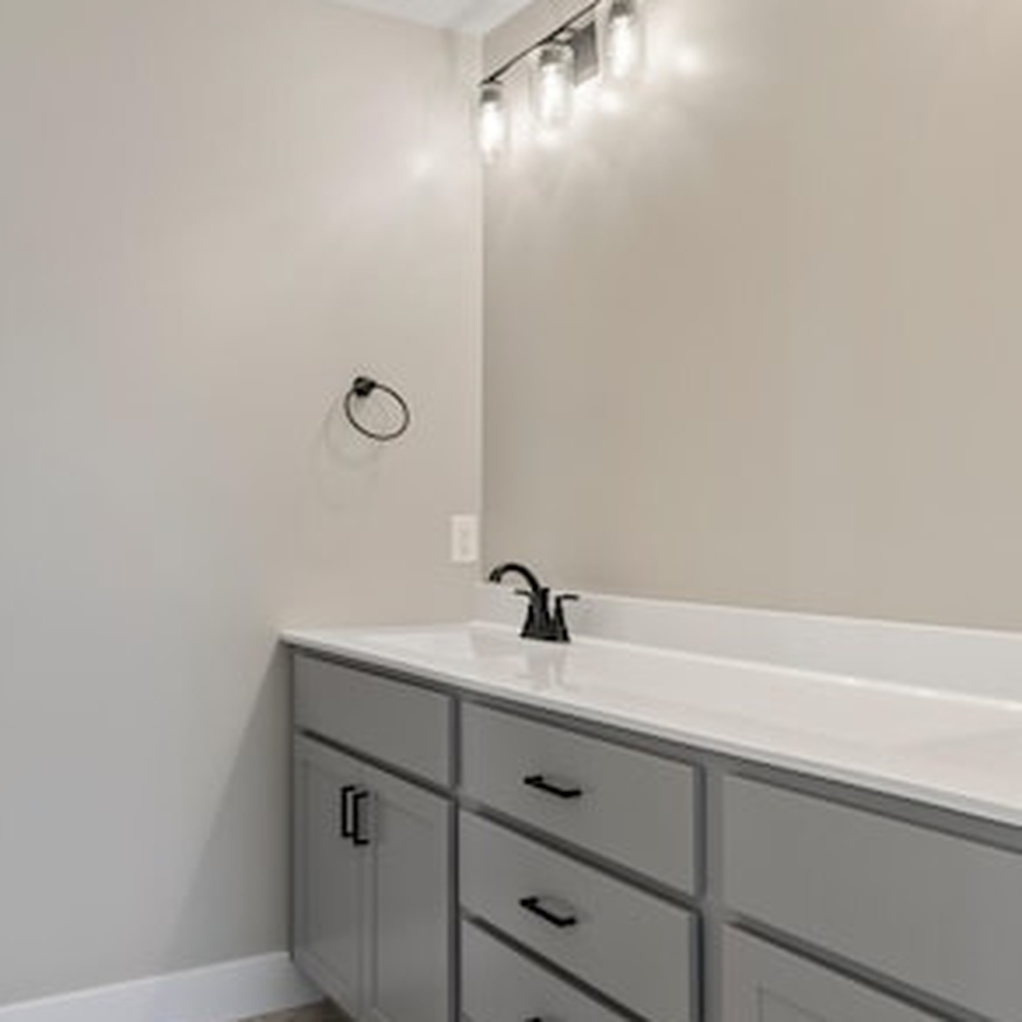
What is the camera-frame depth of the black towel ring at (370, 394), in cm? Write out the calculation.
Edges: (343, 395), (408, 430)
Actual span across the line of sight ~ 18.3 cm
Span in the image = sqrt((408 - 343)**2 + (430 - 395)**2) = 74 px
Focal length ~ 1070 px
Distance from the camera = focal length * actual span / span in the image = 1070 * 18.3 / 74 = 264.6 cm
